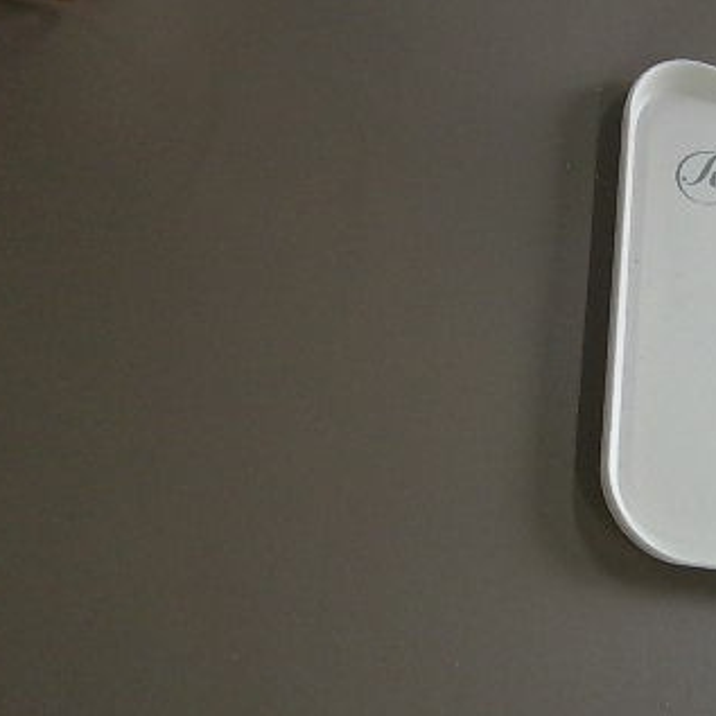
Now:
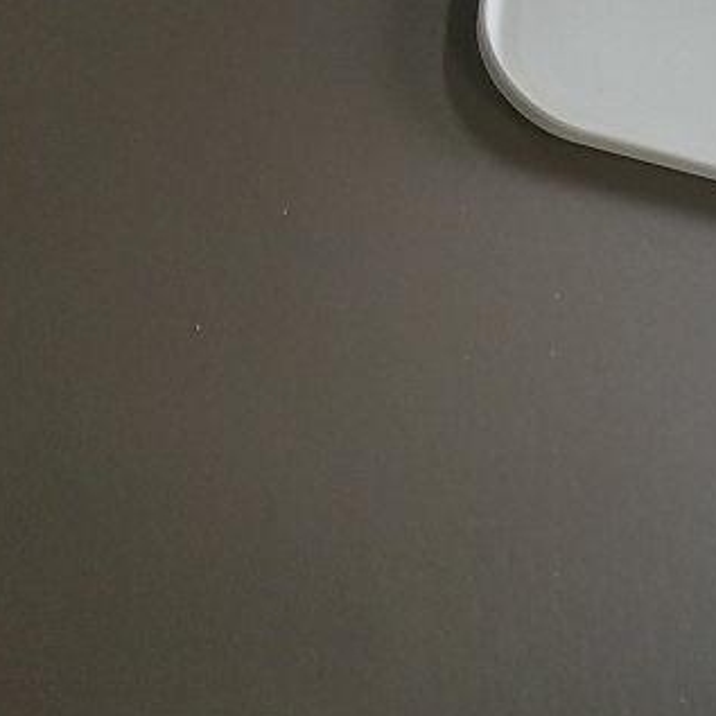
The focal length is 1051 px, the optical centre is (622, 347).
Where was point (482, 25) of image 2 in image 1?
[605, 471]
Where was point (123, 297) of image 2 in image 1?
out of view
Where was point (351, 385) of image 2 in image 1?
out of view
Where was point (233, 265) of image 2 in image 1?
out of view
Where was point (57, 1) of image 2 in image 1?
[279, 505]
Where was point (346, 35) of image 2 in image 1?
[496, 491]
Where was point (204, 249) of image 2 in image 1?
[397, 711]
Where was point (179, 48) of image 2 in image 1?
[371, 530]
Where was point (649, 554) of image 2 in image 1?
out of view
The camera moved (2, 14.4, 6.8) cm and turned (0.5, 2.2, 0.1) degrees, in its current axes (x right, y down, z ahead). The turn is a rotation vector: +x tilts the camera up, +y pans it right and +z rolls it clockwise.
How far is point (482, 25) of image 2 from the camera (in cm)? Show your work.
Same point in image 1: (605, 471)
Lens distortion: small
Corrected for the turn = (605, 471) rotated by (-0.5, -2.2, -0.1) degrees = (565, 481)
Shift in y = 481 - 25 = 456 px
Pixels from centre = 481 - 347 = 134 px
Depth = (focal length * move down - pixels from centre * move ahead) / shift = (1051 * 14.4 - 134 * 6.8) / 456 = (15134.4 - 911.2) / 456 = 14223.2 / 456 = 31.2 cm
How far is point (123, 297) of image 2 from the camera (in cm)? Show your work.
Same point in image 1: out of view, so can't triangulate
Depth by eye ~ 25.3 cm
